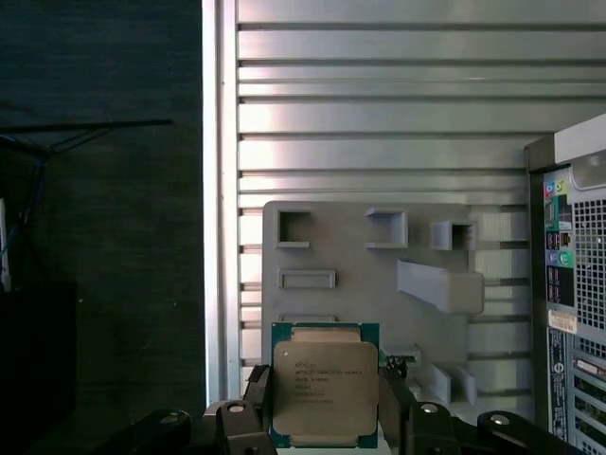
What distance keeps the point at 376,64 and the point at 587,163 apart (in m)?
0.22

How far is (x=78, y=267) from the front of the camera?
120.8cm

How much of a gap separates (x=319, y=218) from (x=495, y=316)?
0.22m

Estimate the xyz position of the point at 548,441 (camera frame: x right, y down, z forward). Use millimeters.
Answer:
(65, 55, 98)

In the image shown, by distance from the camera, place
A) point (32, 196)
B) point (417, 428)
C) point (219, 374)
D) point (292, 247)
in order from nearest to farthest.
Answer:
point (417, 428) → point (292, 247) → point (219, 374) → point (32, 196)

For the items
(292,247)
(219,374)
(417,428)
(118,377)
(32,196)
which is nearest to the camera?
(417,428)

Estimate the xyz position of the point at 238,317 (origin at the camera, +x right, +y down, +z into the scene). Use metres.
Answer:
(-0.067, 0.089, 0.394)

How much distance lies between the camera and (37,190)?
112.4 centimetres

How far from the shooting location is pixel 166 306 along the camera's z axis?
120.7 cm

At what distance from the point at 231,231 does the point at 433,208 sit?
0.700ft

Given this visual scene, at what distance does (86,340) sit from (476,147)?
1271mm

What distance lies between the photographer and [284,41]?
40.1cm

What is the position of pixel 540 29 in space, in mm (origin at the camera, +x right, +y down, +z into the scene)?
(260, -222, 405)

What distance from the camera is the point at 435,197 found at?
1.316ft

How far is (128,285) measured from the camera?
1208 millimetres

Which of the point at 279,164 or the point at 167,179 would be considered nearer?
the point at 279,164

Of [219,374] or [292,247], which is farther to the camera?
[219,374]

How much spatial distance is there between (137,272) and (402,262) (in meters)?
1.05

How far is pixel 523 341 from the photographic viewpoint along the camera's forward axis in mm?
401

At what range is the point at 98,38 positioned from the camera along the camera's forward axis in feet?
4.02

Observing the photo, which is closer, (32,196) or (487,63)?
(487,63)

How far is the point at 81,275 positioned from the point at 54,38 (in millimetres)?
789

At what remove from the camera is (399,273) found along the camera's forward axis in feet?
1.28
